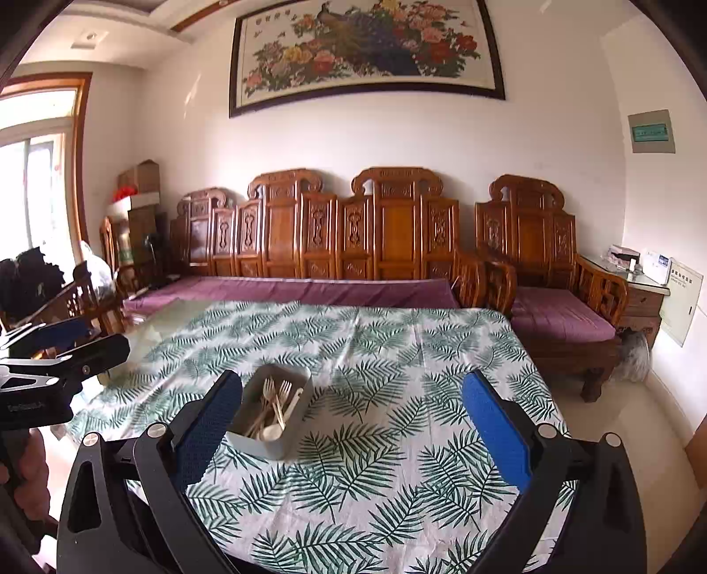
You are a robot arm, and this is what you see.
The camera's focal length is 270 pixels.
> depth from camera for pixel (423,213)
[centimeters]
Around 144.0 centimeters.
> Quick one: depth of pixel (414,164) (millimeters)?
Close to 1415 millimeters.
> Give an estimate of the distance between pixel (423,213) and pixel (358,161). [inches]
About 19.6 inches apart.
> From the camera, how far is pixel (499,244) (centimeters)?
About 137.8 centimeters from the camera.
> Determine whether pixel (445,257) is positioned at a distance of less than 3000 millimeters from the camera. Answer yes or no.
yes
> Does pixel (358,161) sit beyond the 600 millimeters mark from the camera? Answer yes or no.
yes
